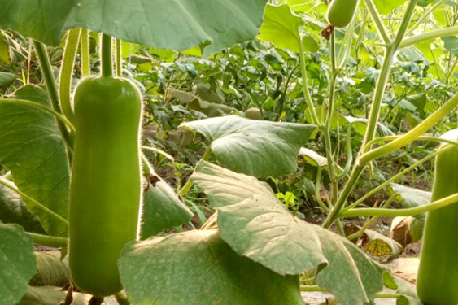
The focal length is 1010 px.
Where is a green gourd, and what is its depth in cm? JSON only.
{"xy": [104, 181], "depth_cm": 113.0}
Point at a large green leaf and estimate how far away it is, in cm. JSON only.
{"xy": [285, 236], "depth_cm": 111.6}
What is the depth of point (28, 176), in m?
1.371
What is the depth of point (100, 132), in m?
1.129
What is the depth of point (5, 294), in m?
1.057
